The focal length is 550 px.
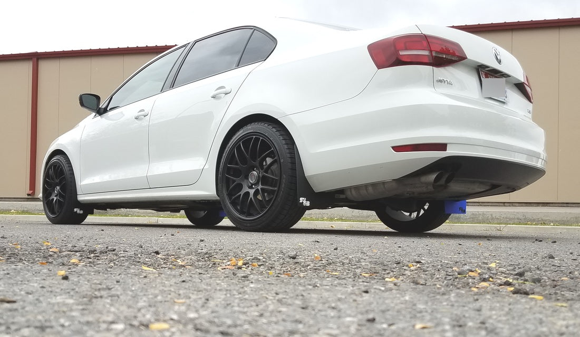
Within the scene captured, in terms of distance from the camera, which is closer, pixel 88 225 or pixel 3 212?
pixel 88 225

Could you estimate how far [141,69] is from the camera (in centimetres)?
574

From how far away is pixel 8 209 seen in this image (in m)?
11.6

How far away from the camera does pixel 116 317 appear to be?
136 cm

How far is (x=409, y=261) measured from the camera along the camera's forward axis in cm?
262

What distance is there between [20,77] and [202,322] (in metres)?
13.4

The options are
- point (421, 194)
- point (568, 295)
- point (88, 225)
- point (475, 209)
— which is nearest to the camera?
point (568, 295)

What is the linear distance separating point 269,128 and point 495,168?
157cm

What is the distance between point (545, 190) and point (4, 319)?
380 inches

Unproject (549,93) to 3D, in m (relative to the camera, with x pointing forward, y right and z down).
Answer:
(9.64, 4.51, -1.30)

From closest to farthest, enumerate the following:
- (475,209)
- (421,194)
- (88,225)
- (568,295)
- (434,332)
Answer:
(434,332) < (568,295) < (421,194) < (88,225) < (475,209)

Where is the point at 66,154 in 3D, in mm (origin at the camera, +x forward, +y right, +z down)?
(6188, -2496, -159)

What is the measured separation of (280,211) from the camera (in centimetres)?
392

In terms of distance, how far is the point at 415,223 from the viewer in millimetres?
5020

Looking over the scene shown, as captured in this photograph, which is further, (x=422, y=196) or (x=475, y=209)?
(x=475, y=209)

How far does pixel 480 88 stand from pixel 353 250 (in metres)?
1.55

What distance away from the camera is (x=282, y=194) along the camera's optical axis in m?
3.87

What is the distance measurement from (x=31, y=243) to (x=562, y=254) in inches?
118

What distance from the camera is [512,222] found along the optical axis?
8.13 metres

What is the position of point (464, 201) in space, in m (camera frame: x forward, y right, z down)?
(4.65, 1.47, 0.28)

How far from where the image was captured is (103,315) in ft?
4.51

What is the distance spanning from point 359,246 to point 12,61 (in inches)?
487

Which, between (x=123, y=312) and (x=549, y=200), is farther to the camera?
(x=549, y=200)
